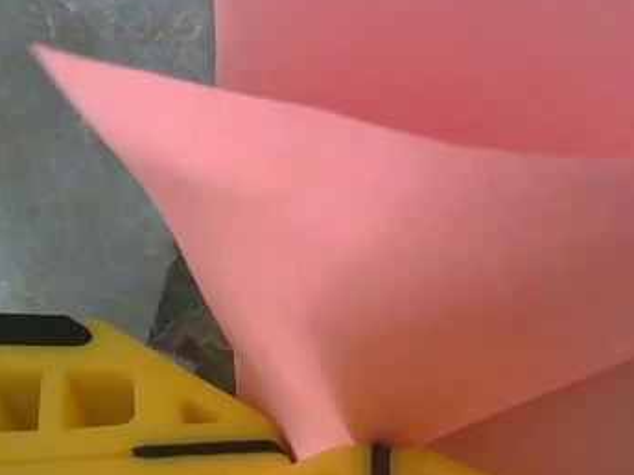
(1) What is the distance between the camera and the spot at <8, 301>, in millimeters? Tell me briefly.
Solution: The depth of the spot at <8, 301> is 187 millimeters.
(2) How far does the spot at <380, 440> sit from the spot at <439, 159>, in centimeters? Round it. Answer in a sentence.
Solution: The vector from the spot at <439, 159> to the spot at <380, 440> has a length of 4 centimeters.
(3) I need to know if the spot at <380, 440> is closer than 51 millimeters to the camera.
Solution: no
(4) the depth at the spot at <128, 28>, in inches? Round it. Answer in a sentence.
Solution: From the viewpoint of this photo, the spot at <128, 28> is 5 inches away.
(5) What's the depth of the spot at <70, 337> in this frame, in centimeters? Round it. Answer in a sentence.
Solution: The distance from the camera to the spot at <70, 337> is 12 centimeters.
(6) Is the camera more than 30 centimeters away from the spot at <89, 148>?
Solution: no
